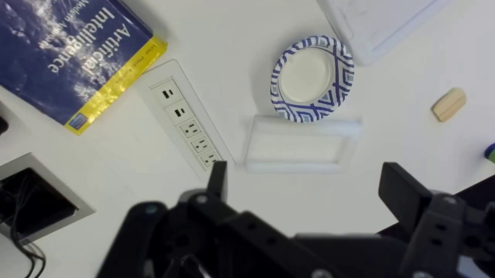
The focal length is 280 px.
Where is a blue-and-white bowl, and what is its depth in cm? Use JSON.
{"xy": [299, 112], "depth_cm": 50.9}
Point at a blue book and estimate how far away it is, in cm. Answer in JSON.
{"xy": [79, 47], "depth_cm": 35.7}
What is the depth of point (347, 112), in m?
0.564
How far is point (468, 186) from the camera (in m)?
0.801
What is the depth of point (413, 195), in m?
0.127
